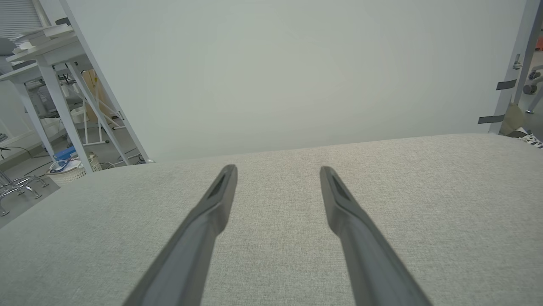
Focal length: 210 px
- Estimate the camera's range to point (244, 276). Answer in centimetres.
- roughly 21.6 centimetres
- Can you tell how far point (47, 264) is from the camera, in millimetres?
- roughly 284 millimetres
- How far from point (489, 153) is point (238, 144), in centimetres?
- roughly 62.8 centimetres
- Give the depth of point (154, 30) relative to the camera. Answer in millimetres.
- roughly 588 millimetres
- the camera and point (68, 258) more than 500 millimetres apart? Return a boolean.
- false
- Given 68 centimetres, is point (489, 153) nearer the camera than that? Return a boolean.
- true
